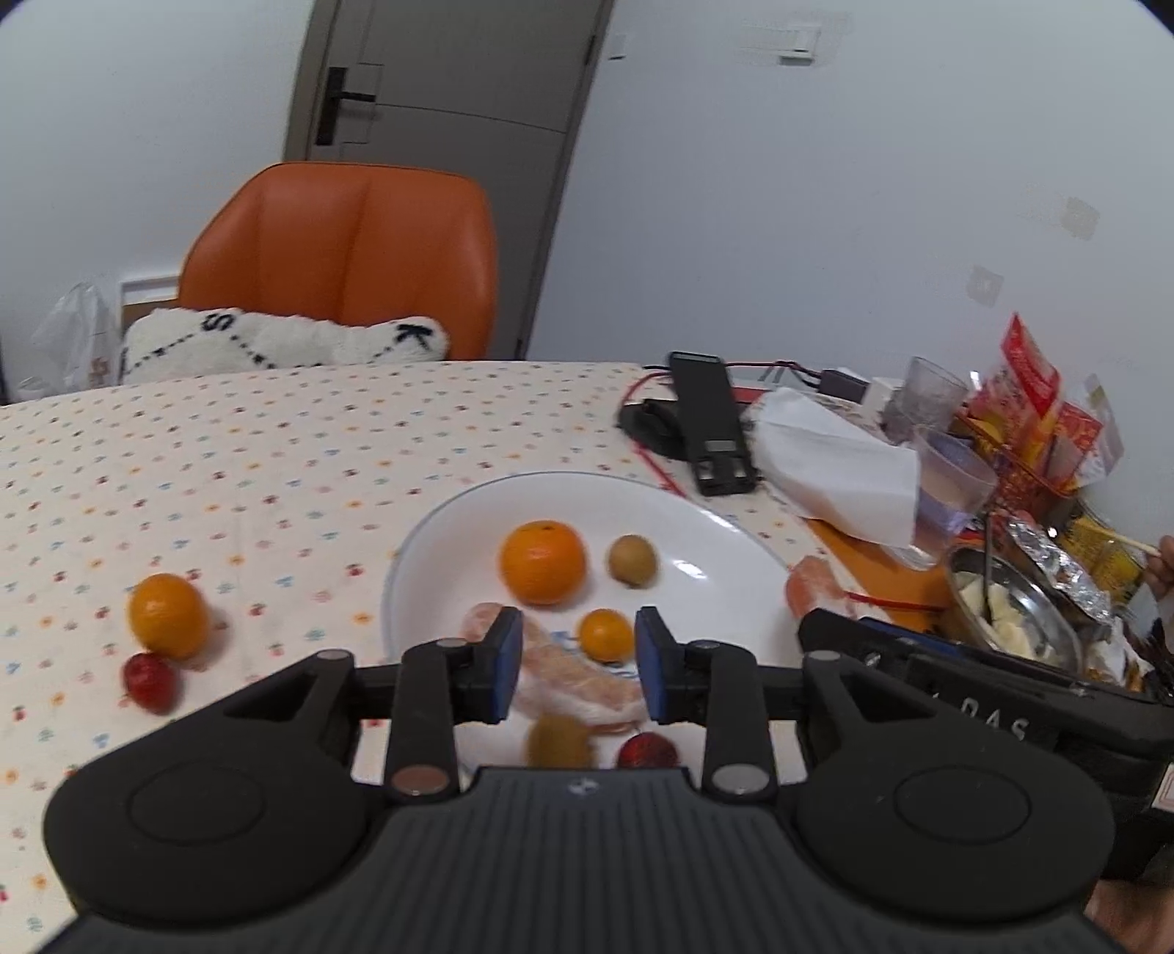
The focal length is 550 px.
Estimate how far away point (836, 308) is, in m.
0.85
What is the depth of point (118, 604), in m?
0.19
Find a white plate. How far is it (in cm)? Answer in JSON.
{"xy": [719, 584], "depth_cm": 28.6}
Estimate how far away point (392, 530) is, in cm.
28.8
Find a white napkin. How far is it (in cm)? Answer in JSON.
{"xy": [837, 475], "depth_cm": 38.0}
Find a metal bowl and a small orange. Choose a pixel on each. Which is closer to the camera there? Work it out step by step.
Metal bowl: pixel (1041, 630), depth ≈ 30.5 cm
Small orange: pixel (544, 555), depth ≈ 24.8 cm
Depths: 24.8 < 30.5
Closer to the camera: small orange
